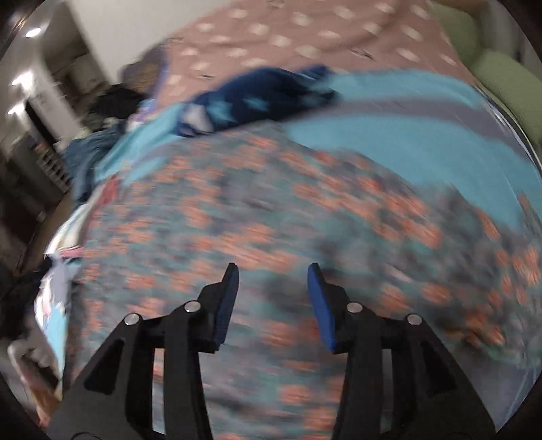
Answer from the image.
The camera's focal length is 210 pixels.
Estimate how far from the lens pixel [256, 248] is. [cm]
16.5 cm
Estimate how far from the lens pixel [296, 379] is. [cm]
10.3 cm
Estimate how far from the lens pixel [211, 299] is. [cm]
8.4 cm
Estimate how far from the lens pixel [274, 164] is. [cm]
21.0 cm
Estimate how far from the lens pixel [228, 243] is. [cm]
17.6 cm
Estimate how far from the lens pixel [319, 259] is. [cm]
14.5 cm
